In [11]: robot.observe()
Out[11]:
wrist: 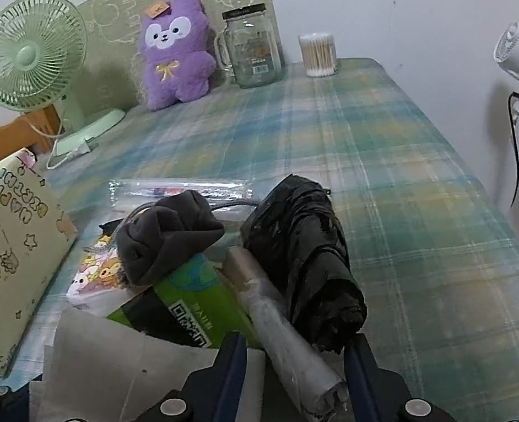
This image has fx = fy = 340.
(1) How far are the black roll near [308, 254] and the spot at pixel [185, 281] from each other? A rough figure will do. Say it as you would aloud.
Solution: Two inches.
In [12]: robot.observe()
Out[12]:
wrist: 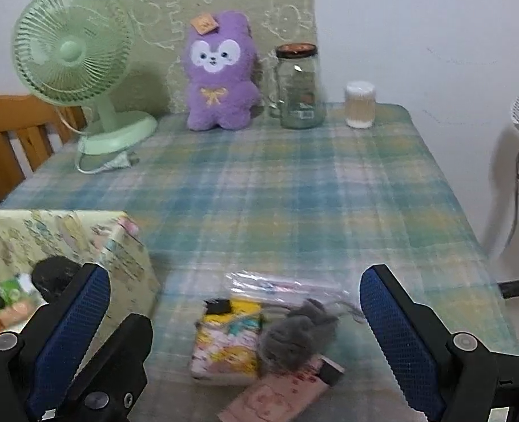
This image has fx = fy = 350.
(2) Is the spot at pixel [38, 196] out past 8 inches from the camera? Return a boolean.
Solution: True
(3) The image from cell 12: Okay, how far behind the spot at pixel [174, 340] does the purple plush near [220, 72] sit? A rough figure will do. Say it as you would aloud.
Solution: Eleven inches.
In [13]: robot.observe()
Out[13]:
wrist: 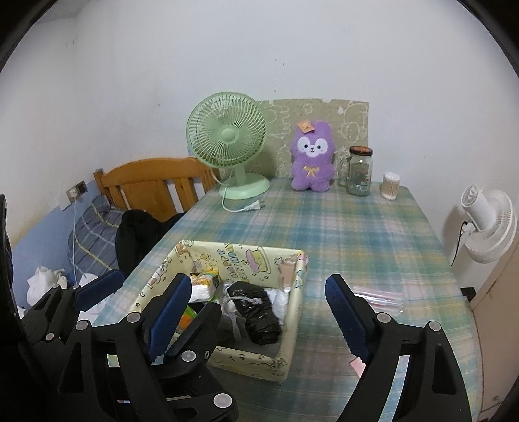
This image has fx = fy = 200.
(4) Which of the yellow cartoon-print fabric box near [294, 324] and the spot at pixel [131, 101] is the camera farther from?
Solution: The spot at pixel [131, 101].
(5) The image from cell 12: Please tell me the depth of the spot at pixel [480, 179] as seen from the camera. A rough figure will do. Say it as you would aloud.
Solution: Twenty-nine inches.
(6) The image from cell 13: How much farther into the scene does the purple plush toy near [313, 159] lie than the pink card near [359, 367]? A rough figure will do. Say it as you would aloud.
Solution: Fourteen inches.
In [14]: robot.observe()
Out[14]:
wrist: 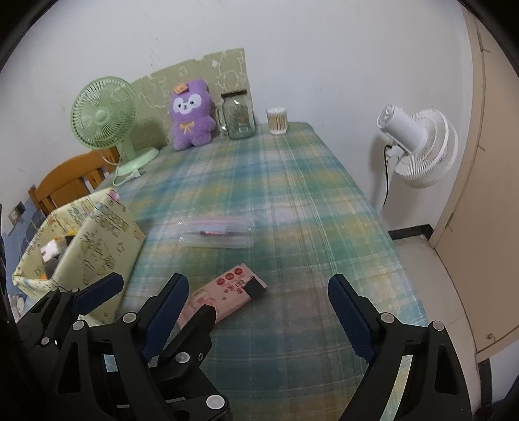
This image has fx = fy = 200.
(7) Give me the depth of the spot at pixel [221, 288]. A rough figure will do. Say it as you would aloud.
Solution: Seven inches.
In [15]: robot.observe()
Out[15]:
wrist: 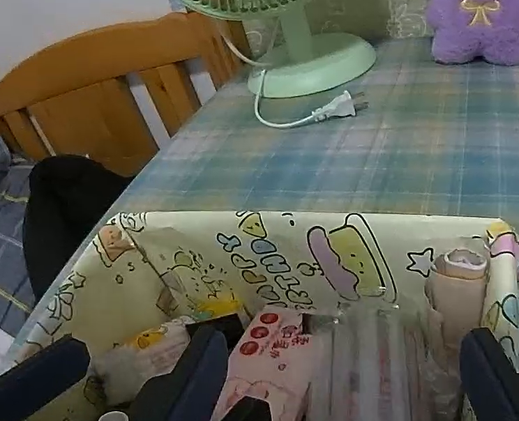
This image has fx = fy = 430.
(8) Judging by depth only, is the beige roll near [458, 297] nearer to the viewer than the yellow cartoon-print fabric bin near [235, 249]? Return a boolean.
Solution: True
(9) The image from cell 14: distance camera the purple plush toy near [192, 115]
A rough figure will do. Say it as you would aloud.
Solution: Nineteen inches.
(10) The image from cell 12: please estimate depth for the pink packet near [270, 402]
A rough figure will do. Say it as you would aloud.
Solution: Nine inches.
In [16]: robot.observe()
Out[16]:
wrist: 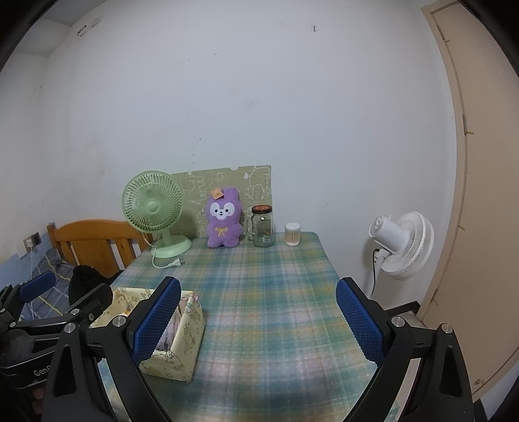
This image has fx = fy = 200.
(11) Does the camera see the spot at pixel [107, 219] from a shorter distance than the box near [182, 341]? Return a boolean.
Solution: False
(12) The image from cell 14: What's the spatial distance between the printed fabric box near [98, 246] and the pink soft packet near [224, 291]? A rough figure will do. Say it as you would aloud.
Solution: Six inches.
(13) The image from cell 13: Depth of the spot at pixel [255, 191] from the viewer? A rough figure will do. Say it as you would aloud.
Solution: Twenty-five inches.
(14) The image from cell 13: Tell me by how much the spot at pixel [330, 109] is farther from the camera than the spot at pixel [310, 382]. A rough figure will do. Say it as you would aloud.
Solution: Thirteen inches.
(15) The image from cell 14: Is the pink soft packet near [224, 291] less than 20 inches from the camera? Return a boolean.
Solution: True
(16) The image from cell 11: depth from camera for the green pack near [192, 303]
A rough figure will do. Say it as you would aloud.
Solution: Five inches.
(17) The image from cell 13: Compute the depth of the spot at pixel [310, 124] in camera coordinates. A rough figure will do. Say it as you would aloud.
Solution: Twenty-two inches.
